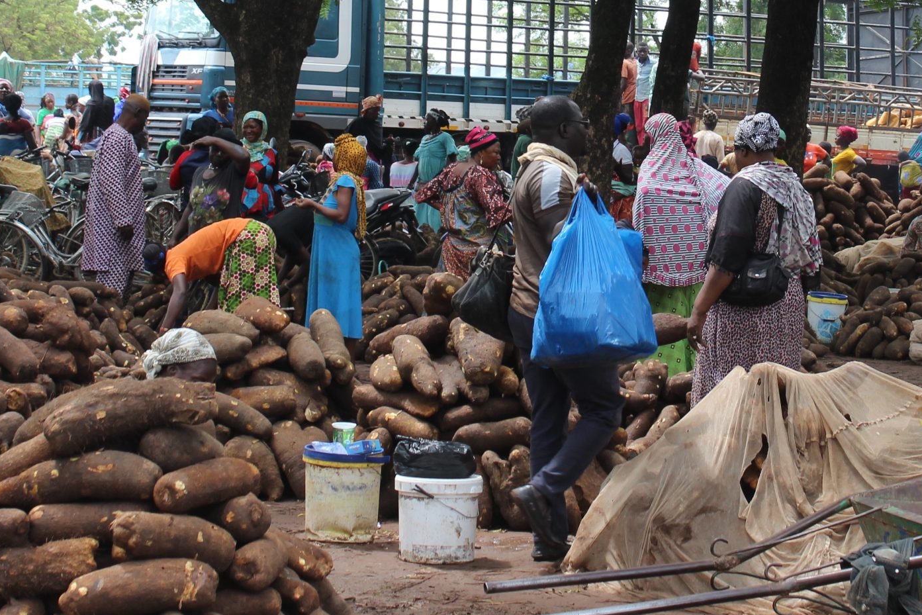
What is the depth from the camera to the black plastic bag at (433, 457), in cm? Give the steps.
Opposite edges: (392, 455), (475, 462)
Real size parallel to the image plane ≈ 37.5 cm
Apparent size = √((475 - 392)² + (462 - 455)²) = 83 px
Focal length ≈ 1310 px
Distance = focal length · real size / apparent size = 1310 · 37.5 / 83 = 591.9 cm
